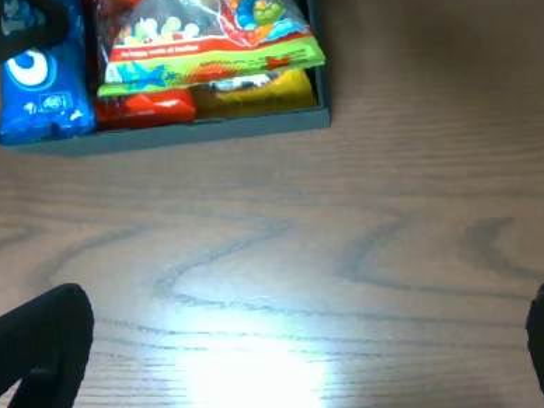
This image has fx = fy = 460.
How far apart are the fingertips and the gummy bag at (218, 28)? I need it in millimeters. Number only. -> 197
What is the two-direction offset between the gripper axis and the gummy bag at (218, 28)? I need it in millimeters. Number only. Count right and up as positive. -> [-50, 29]
